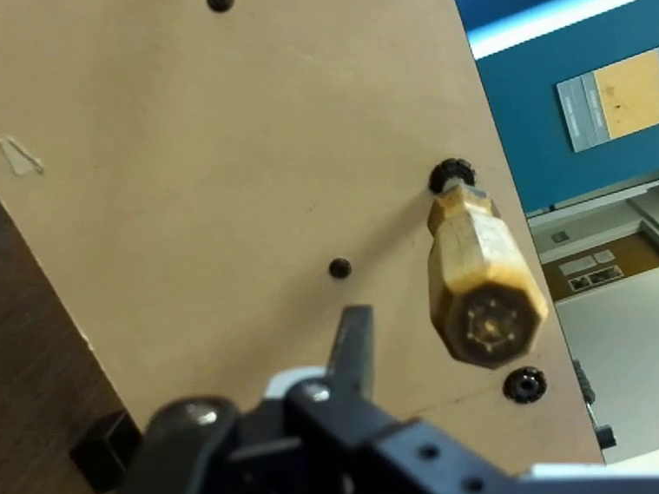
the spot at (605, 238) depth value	4002 mm.
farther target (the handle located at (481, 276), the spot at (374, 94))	The spot at (374, 94).
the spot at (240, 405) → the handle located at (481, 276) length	278 mm.
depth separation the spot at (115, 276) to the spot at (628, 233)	3541 mm.
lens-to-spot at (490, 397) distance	404 mm.
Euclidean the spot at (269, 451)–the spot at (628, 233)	4313 mm.
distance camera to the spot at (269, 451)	113 mm.
